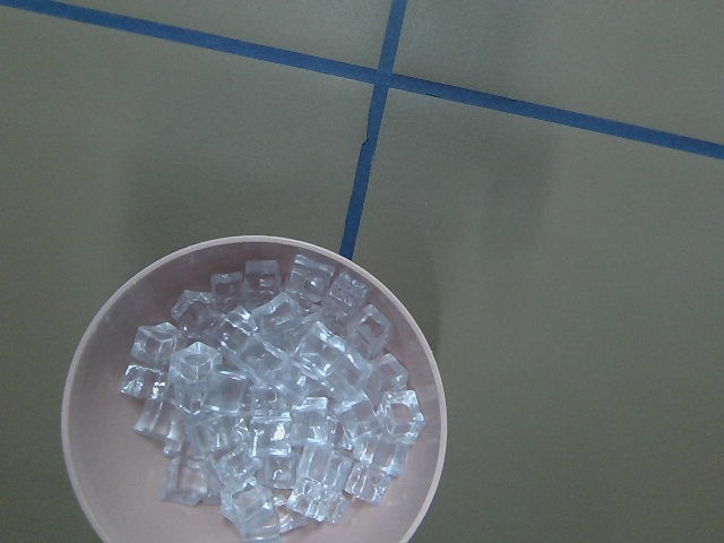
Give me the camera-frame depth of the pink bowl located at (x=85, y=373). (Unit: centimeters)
about 28.0 centimeters

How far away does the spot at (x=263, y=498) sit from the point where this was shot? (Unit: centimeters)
about 31.6 centimeters

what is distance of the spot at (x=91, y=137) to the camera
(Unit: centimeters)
about 36.1 centimeters

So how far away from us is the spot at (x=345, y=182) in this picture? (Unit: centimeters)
about 36.5 centimeters

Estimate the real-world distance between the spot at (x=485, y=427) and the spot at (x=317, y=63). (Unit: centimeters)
about 28.1 centimeters

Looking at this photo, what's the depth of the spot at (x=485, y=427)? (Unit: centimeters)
about 37.2 centimeters

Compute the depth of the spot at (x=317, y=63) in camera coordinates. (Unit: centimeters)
about 36.1 centimeters

